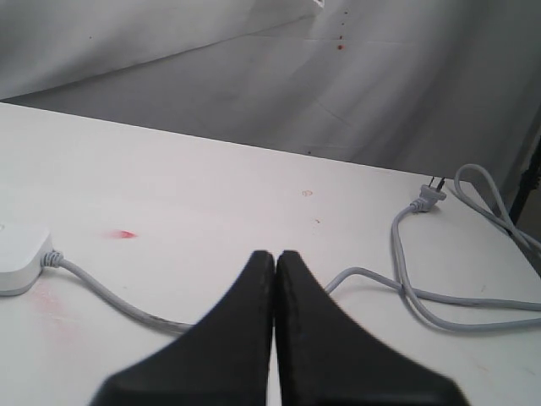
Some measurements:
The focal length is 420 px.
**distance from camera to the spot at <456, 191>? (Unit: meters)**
Around 0.68 m

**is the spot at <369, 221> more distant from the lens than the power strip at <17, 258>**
Yes

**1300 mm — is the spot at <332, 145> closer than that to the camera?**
Yes

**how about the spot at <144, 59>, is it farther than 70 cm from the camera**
Yes

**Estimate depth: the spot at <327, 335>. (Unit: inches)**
Around 3 in

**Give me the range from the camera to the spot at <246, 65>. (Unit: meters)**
Around 0.93 m

